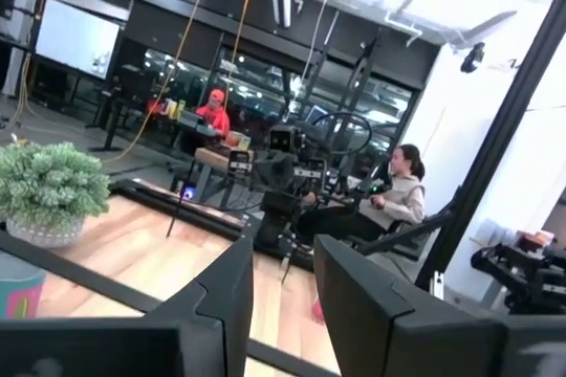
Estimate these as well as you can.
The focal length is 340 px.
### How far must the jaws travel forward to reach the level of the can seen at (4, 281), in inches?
approx. 6.1 inches

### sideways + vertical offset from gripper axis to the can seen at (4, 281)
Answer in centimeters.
left by 23.0 centimeters and down by 12.1 centimeters

